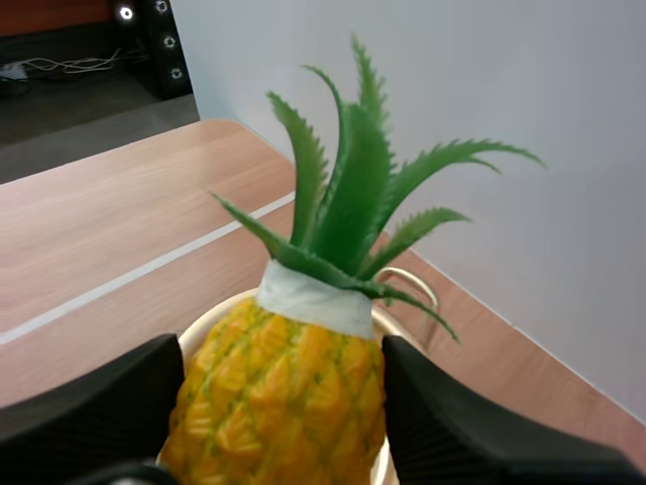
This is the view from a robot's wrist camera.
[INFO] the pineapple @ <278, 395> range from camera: 3.4 inches
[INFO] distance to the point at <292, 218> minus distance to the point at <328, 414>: 13.7 inches
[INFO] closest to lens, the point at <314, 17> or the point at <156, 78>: The point at <314, 17>
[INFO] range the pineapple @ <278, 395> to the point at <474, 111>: 10.4 inches
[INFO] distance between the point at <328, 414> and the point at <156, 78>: 88.4 inches
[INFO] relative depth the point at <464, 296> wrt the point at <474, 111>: 3.6 inches
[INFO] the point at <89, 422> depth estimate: 3.0 inches
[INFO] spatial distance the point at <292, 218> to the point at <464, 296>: 7.8 inches
